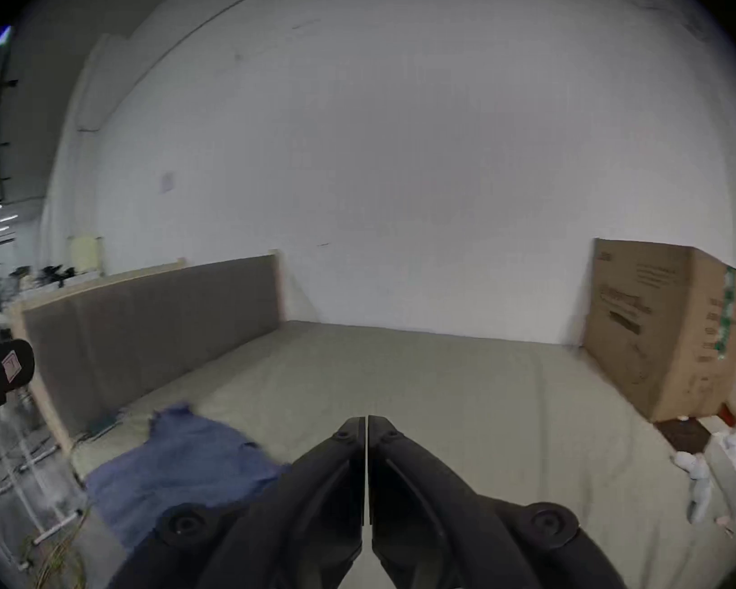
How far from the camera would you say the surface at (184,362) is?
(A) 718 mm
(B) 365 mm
A
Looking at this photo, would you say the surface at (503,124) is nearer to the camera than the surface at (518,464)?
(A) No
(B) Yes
A
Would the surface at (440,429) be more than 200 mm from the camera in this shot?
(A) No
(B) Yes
B
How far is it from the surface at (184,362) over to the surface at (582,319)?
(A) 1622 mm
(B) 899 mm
A
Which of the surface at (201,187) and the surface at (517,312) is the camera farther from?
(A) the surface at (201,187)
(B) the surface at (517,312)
A
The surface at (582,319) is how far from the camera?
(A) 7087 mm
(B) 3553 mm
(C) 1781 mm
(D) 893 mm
D
